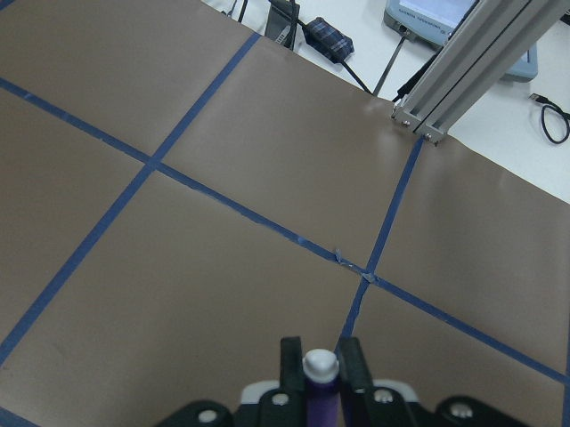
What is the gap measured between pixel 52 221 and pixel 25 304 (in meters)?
0.074

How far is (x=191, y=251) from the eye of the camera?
1.263ft

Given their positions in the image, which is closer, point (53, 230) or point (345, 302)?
point (53, 230)

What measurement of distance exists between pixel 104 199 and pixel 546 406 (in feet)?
1.567

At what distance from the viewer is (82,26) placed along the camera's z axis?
0.465 metres

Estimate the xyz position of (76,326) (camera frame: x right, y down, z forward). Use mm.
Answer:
(-170, 90, 333)

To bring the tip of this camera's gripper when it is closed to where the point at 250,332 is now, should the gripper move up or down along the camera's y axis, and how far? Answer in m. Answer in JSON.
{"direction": "down", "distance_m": 0.047}

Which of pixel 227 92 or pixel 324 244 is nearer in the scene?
pixel 324 244

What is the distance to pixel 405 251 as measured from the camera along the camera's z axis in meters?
0.447

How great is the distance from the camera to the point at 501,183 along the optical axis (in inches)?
20.90

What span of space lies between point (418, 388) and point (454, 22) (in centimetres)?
63.3

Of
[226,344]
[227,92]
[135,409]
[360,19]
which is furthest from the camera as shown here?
[360,19]

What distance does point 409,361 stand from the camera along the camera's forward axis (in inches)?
15.52

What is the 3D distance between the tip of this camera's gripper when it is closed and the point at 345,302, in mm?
249

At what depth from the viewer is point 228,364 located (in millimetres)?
351

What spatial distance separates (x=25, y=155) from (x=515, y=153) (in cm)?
69.0

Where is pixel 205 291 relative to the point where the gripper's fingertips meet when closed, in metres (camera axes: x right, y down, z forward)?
(-0.086, 0.011, 0.212)

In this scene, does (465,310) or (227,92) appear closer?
(465,310)

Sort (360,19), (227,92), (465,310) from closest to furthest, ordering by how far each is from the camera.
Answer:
(465,310) < (227,92) < (360,19)

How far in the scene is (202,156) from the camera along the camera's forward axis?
433 millimetres

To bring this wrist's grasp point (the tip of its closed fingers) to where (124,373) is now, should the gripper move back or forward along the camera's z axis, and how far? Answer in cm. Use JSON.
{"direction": "forward", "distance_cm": 16.7}

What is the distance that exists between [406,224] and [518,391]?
20.0 cm

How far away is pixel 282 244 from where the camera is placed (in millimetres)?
413

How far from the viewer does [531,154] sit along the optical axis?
69.1 centimetres

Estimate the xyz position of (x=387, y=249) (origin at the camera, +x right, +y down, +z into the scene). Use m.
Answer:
(0.108, 0.037, 0.443)

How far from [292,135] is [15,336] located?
0.326 m

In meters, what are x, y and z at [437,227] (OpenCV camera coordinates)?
(0.172, 0.014, 0.473)
